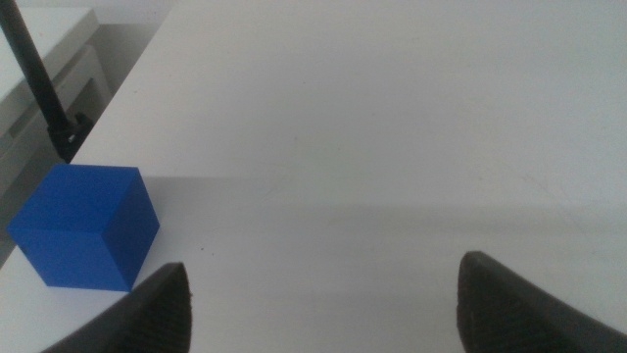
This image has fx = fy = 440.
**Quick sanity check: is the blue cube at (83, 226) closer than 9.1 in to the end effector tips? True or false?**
True.

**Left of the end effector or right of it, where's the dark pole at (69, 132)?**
left

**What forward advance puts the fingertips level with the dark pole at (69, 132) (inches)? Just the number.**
12.2

